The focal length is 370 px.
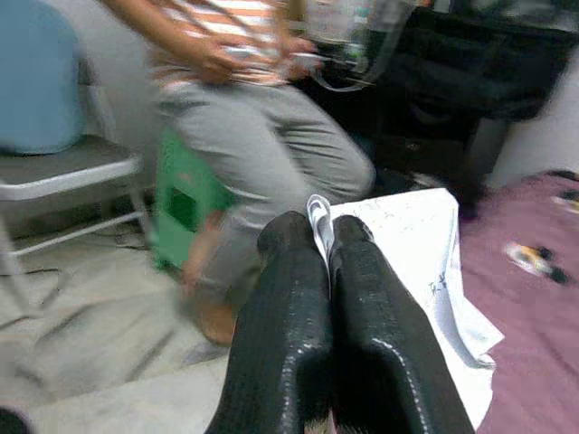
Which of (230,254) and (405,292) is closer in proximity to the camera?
(405,292)

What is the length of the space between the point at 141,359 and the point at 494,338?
3.281 feet

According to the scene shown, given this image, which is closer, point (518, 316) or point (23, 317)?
point (518, 316)

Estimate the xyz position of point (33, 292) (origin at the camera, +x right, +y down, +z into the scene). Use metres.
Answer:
(-0.755, 0.231, 1.094)

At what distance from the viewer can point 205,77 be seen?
805 mm

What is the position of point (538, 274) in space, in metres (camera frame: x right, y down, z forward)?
(0.486, 0.116, 0.712)

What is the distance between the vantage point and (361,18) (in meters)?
1.242

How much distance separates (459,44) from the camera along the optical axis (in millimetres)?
890

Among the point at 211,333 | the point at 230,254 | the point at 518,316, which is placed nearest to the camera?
the point at 518,316

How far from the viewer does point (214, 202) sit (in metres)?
0.971

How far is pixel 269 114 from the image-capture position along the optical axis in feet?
2.899

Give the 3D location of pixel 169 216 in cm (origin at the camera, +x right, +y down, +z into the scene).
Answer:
(-35.7, 0.6, 110.6)

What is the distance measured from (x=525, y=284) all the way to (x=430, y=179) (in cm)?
44.2

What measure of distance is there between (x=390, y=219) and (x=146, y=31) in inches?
32.98

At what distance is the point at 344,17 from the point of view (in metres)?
1.261

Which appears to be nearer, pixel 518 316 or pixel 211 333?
pixel 518 316

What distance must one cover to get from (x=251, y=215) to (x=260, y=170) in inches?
4.19

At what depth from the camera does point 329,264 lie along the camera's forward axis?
0.262ft

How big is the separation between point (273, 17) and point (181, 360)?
2.982 feet

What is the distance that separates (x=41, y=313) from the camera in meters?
1.034

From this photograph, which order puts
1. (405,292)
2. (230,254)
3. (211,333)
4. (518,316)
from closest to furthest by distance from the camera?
(405,292)
(518,316)
(230,254)
(211,333)

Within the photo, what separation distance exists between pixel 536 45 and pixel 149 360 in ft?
3.968

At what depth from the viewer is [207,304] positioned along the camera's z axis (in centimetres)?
97.5
